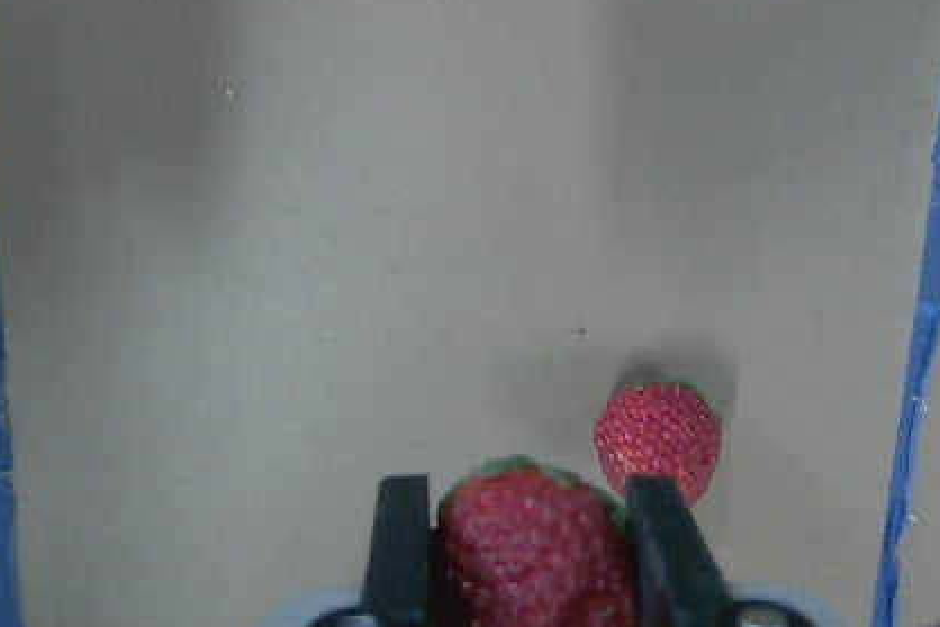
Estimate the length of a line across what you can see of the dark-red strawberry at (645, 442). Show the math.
Actual span ≈ 2.9 cm
Opposite edges: (597, 442), (720, 442)
Span in the image = 720 − 597 = 123 px
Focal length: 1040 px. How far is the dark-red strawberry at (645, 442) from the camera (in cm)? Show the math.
Distance from the camera = focal length × actual span / span in the image = 1040 × 2.9 / 123 = 24.5 cm
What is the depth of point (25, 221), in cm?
25.6
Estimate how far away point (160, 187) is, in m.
0.26
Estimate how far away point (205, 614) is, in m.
0.28
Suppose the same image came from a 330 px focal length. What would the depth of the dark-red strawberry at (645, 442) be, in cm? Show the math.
Distance from the camera = focal length × actual span / span in the image = 330 × 2.9 / 123 = 7.8 cm
